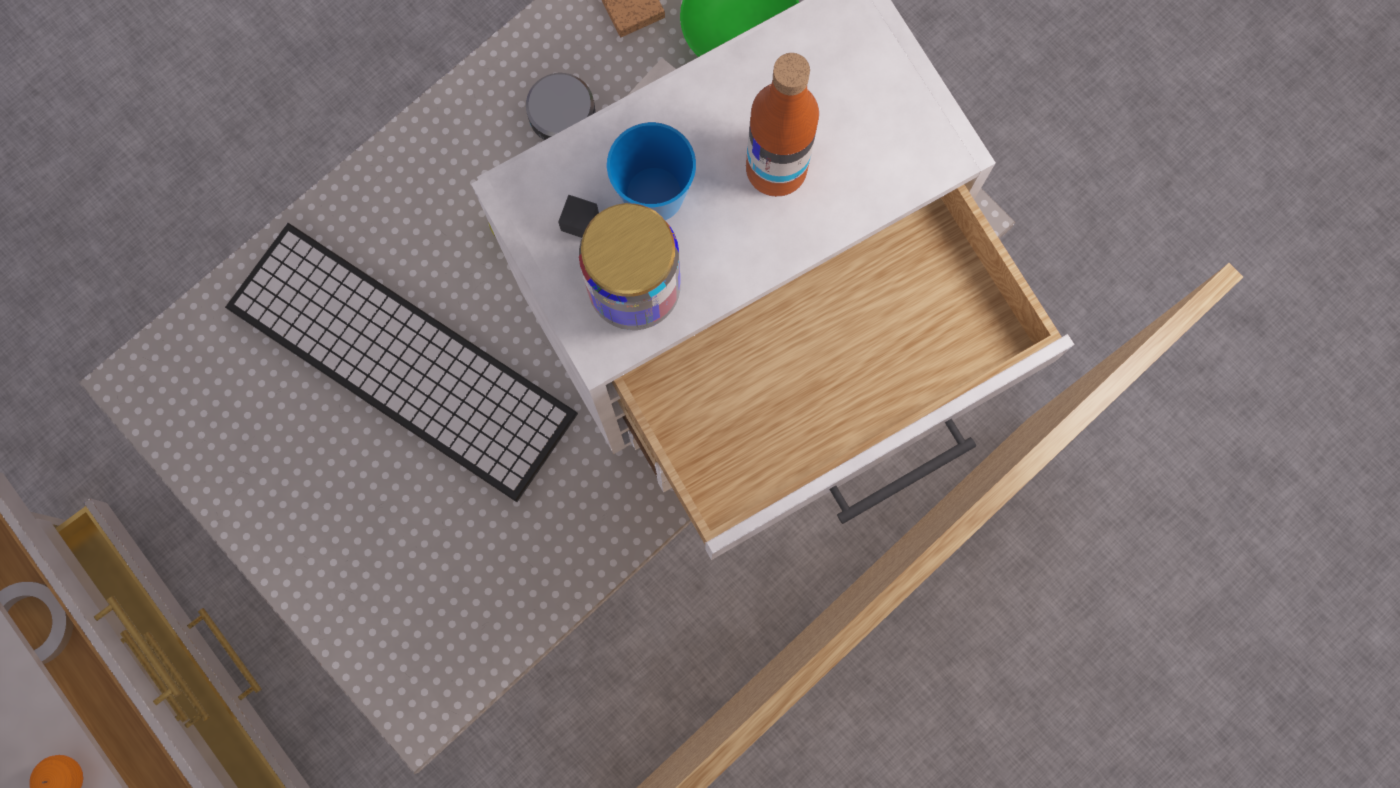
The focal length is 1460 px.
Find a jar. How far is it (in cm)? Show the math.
Position in the image: (631, 266)
Endpoints: (581, 268), (679, 264)
Size in pixels = sqrt((679 - 581)^2 + (268 - 264)^2) = 98 px
Actual size: about 8.4 cm
Distance = focal length * actual size / size in pixels = 1460 * 8.4 / 98 = 125.1 cm
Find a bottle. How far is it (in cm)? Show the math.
Position in the image: (782, 129)
Endpoints: (750, 121), (816, 127)
Size in pixels = sqrt((816 - 750)^2 + (127 - 121)^2) = 66 px
Actual size: about 5.7 cm
Distance = focal length * actual size / size in pixels = 1460 * 5.7 / 66 = 126.1 cm
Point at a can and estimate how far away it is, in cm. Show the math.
Position in the image: (558, 103)
Endpoints: (528, 117), (586, 85)
Size in pixels = sqrt((586 - 528)^2 + (117 - 85)^2) = 66 px
Actual size: about 8.2 cm
Distance = focal length * actual size / size in pixels = 1460 * 8.2 / 66 = 181.4 cm
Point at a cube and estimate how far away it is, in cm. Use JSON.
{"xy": [577, 215], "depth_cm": 136.8}
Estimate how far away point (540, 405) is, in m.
1.756
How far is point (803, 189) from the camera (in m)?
1.403
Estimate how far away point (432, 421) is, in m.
1.752
